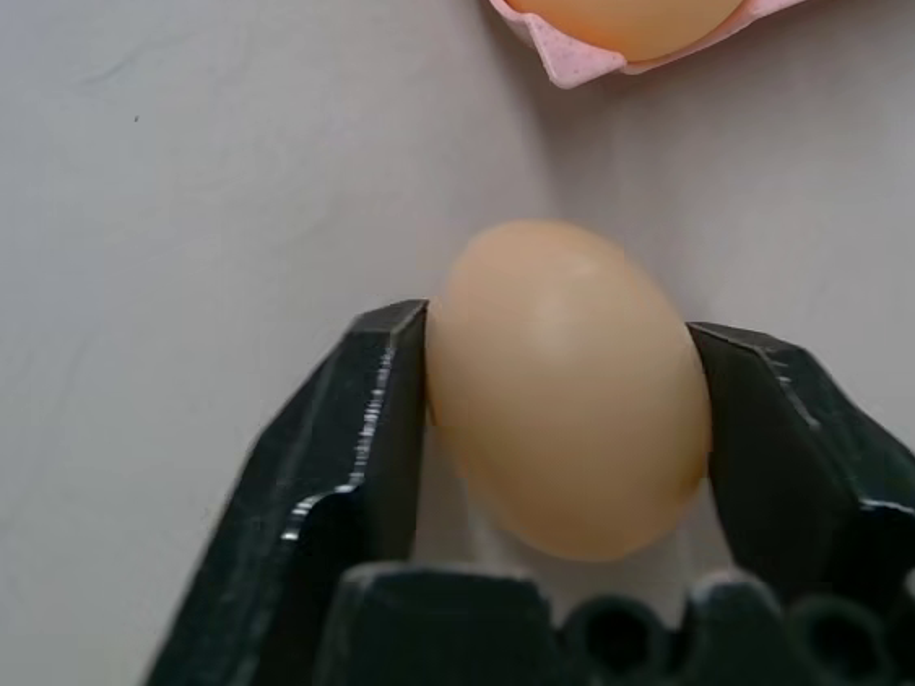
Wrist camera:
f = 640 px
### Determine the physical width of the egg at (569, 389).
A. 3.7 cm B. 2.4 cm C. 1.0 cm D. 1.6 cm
A

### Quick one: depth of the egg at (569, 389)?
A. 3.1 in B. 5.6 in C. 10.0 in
A

